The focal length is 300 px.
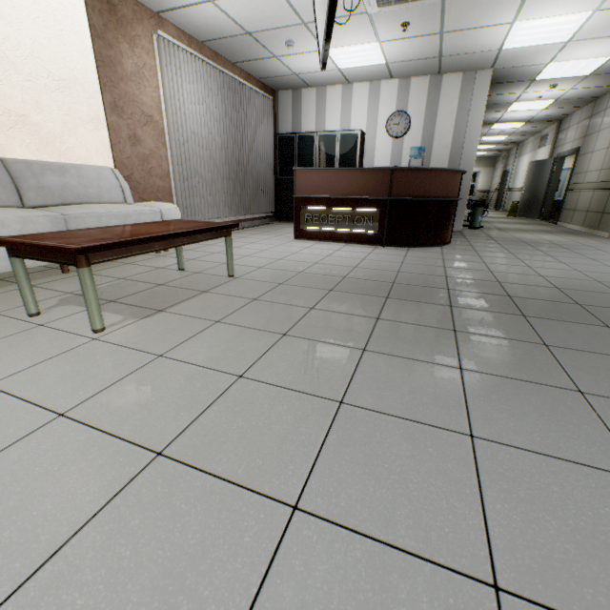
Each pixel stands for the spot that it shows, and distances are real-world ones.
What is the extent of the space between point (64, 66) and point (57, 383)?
4210 millimetres

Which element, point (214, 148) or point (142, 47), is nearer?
point (142, 47)

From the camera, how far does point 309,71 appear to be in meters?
6.68

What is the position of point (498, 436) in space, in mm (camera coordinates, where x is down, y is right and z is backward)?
(489, 724, -1139)

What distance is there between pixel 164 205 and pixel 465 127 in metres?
6.66

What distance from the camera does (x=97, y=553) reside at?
2.46 feet

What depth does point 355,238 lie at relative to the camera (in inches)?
203

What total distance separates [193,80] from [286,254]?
12.3 feet

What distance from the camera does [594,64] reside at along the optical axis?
19.7 ft

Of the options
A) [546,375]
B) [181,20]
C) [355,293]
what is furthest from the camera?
[181,20]

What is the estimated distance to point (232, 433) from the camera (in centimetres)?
113

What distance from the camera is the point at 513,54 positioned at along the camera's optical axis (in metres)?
5.68

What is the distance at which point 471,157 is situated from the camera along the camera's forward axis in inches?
274

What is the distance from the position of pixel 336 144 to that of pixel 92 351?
289 inches

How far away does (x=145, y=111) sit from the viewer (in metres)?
4.64

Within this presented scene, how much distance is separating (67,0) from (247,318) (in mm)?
4520

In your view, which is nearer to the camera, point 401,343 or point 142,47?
point 401,343

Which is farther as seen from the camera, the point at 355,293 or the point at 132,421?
the point at 355,293

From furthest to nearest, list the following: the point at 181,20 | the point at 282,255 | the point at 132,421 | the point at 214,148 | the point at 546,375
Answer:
the point at 214,148 > the point at 181,20 > the point at 282,255 > the point at 546,375 > the point at 132,421

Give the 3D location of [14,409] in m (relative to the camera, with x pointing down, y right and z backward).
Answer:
(0.42, -1.17, -1.23)

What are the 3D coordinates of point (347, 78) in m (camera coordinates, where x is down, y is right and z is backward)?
(-5.22, 0.98, -7.03)

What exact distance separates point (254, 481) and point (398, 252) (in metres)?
4.25

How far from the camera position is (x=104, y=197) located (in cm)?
394
